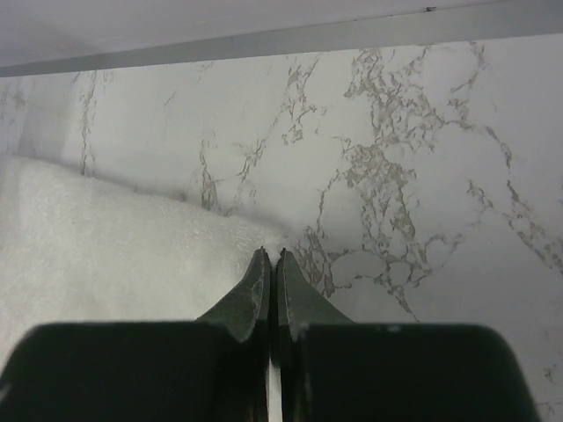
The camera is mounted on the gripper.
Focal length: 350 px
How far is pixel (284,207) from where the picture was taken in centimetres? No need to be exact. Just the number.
17
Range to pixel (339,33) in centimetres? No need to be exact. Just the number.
18
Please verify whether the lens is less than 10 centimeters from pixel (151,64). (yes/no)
no
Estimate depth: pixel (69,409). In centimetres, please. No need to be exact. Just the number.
3
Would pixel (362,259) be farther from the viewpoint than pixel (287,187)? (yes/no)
no
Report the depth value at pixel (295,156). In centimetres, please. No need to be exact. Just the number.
17
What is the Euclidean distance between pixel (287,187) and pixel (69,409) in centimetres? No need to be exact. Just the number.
15
